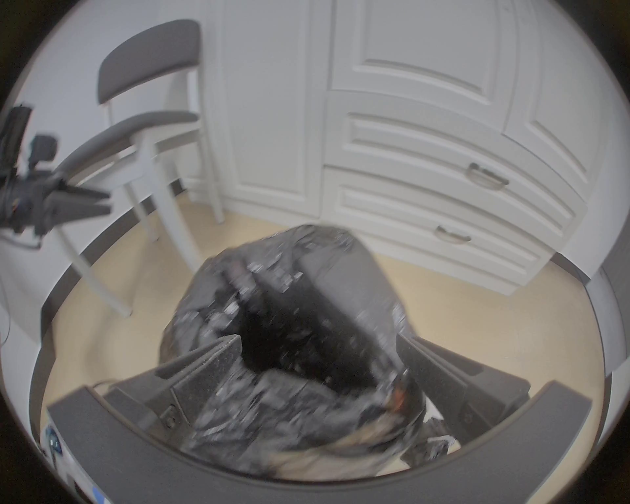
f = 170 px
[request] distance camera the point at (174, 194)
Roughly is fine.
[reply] around 86 cm
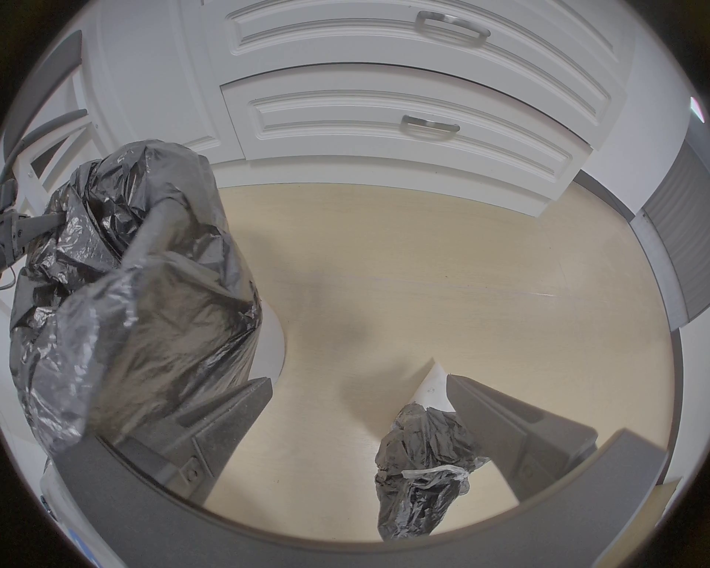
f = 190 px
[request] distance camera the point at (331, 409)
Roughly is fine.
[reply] around 23 cm
